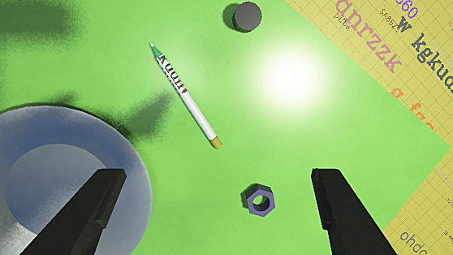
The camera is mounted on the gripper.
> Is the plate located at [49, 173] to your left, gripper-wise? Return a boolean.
true
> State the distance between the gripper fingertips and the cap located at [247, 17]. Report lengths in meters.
0.162 m
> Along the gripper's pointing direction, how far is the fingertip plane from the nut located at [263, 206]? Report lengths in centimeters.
9.4 cm
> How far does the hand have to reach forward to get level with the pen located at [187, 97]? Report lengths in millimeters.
137 mm
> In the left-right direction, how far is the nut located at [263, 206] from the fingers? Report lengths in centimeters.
2.9 cm to the right
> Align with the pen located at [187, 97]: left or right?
left
